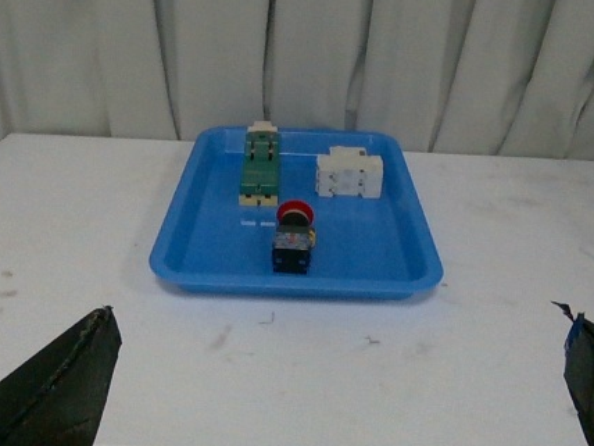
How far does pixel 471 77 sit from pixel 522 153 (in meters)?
0.143

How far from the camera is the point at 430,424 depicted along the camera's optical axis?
15.47 inches

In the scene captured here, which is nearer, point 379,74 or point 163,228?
point 163,228

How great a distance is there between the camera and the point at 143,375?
417 millimetres

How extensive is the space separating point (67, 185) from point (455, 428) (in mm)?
492

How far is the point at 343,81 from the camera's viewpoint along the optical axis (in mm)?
681

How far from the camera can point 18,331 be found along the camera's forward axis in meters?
0.450

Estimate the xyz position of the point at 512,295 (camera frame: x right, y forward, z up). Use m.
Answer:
(0.198, 0.514, -0.066)

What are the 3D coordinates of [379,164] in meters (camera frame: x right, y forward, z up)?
(0.094, 0.632, 0.067)

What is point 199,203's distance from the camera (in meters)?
0.606

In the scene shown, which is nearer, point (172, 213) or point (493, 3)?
point (172, 213)

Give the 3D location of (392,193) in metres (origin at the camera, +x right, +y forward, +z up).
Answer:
(0.108, 0.636, 0.034)

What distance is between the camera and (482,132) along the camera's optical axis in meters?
0.730

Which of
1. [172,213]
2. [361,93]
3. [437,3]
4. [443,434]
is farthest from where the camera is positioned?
[361,93]

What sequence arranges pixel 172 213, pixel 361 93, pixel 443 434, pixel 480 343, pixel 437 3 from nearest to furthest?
pixel 443 434, pixel 480 343, pixel 172 213, pixel 437 3, pixel 361 93

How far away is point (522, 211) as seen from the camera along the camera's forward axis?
63.5 cm

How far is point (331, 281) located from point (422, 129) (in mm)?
330

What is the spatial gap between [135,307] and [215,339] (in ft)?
0.269

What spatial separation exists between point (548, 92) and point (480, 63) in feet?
0.307

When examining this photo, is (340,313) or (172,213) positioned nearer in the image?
(340,313)

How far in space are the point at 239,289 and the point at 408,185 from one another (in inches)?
9.62

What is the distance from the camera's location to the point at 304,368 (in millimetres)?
429

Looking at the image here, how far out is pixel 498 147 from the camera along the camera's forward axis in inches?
29.37
